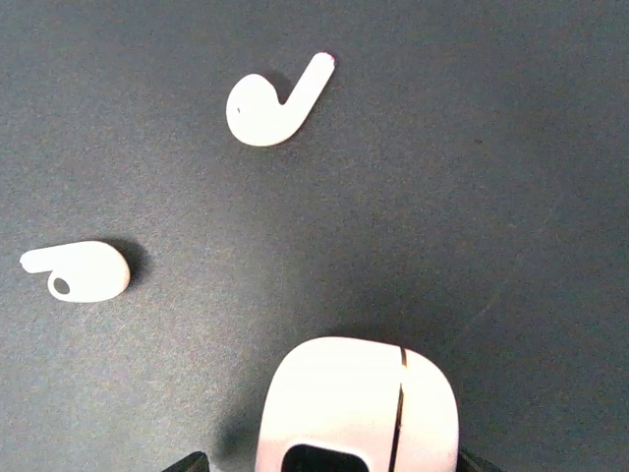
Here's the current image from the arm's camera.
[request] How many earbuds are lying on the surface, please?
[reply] Two earbuds.
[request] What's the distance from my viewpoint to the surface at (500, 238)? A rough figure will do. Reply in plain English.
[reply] About 4 inches from the camera.
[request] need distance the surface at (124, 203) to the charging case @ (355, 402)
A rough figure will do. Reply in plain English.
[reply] That's roughly 3 inches.
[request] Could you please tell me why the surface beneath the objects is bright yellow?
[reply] The surface is actually dark grey, not bright yellow.
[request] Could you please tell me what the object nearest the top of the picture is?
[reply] A white wireless earbud.
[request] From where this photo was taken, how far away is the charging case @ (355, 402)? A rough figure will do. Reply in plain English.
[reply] Close to 4 inches.
